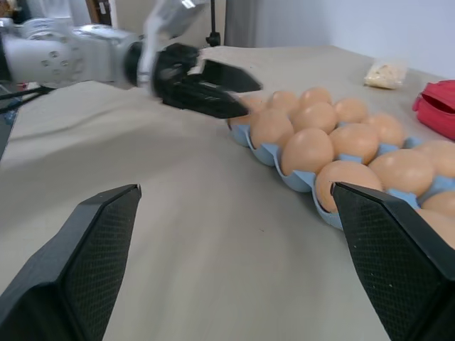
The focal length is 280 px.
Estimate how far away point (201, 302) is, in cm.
15.9
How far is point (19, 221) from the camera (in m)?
0.21
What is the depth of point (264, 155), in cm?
26.2
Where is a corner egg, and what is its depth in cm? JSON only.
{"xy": [308, 150], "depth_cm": 22.1}
